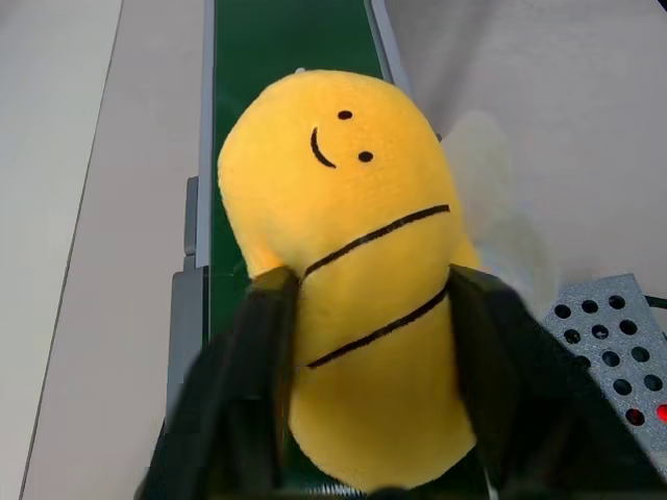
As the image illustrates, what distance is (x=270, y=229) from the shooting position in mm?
95

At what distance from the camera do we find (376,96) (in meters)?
0.101

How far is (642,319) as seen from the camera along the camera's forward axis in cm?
14.2

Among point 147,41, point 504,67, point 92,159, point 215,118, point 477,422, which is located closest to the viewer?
point 477,422

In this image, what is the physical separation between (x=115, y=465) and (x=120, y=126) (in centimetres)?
23.3

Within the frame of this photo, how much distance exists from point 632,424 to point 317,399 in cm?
11.1

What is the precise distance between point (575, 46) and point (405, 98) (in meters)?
0.200

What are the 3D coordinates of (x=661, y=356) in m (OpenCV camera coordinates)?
(0.110, 0.035, 0.136)

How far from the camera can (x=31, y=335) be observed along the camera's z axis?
0.775 feet

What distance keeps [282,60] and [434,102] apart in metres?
0.099

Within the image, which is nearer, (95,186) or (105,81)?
(95,186)

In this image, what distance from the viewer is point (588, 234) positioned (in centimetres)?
18.7

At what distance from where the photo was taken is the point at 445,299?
0.299 feet

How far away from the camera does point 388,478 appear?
0.089 metres

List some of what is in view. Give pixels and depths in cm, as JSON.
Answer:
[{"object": "toy", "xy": [344, 228], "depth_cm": 8.6}]

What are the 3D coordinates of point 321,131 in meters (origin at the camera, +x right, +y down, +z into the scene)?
(-0.003, -0.028, 0.094)

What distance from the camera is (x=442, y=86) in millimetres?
247

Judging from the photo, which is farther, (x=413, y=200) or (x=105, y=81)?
(x=105, y=81)
